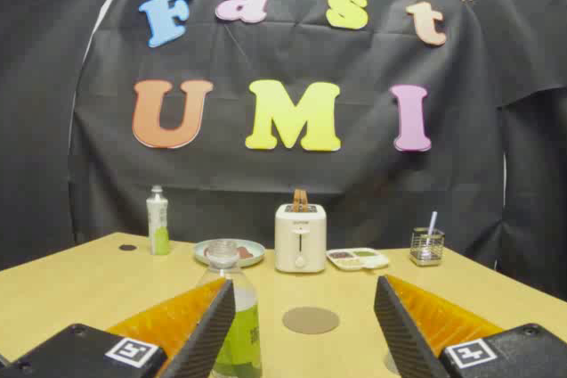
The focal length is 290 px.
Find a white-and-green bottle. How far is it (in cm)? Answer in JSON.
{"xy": [237, 370], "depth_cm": 18.8}
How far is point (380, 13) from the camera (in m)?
1.015
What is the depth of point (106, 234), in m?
0.832
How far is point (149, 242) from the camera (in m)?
0.771
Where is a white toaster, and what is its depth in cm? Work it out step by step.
Position in the image: (300, 225)
Edge pixels: (275, 238), (326, 238)
Size in the image = 326 - 275 = 51 px
Physical size ≈ 11.7 cm
Depth = focal length × physical size / size in the image = 290 × 11.7 / 51 = 66.5 cm
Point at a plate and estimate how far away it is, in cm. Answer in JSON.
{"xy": [256, 250], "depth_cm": 77.8}
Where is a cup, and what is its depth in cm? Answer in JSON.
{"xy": [427, 241], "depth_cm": 68.5}
